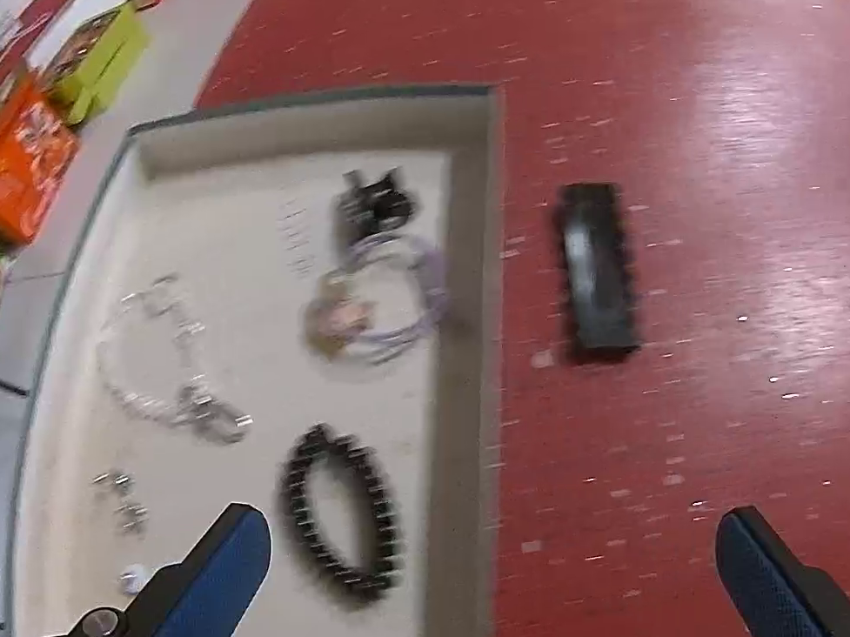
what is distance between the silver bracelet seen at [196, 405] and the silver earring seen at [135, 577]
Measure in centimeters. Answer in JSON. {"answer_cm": 8.1}
